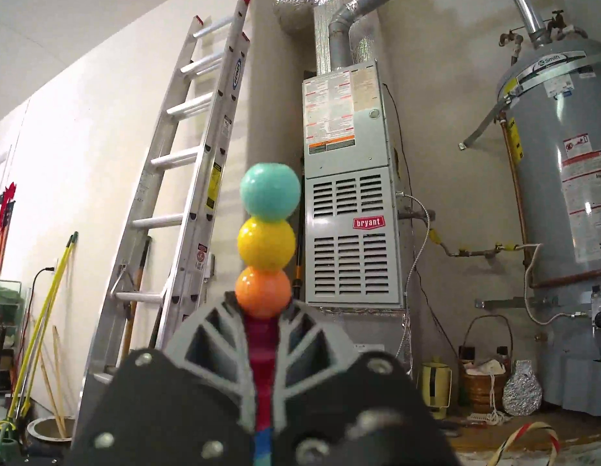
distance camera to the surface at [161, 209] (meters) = 1.49
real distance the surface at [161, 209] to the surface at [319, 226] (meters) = 0.80
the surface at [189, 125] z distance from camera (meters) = 1.57
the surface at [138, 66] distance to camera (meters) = 1.98
